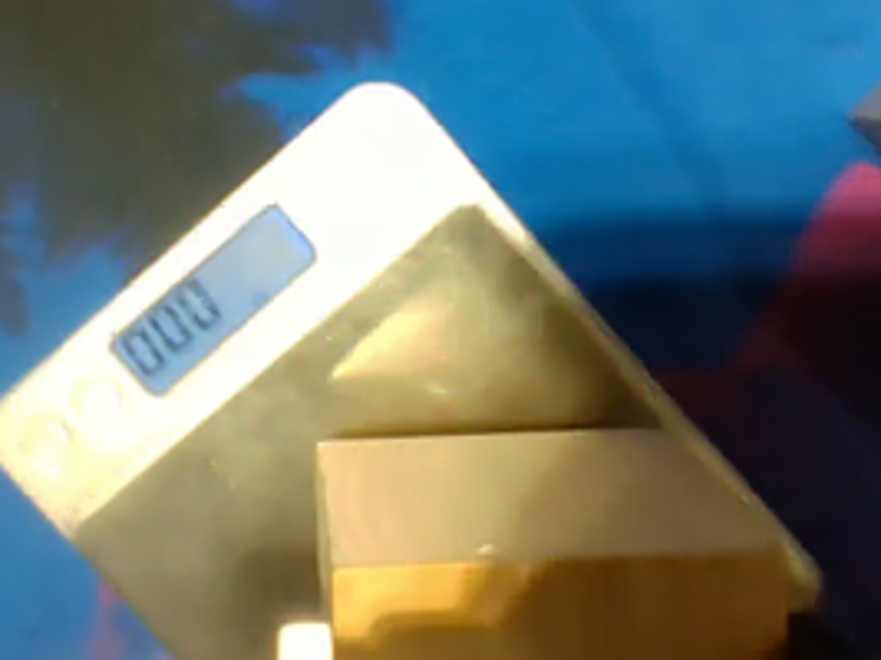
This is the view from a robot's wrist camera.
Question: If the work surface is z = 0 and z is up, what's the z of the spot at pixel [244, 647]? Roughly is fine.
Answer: around 16 mm

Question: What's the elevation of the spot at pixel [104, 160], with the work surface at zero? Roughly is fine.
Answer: around 0 mm

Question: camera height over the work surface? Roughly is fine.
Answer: around 285 mm

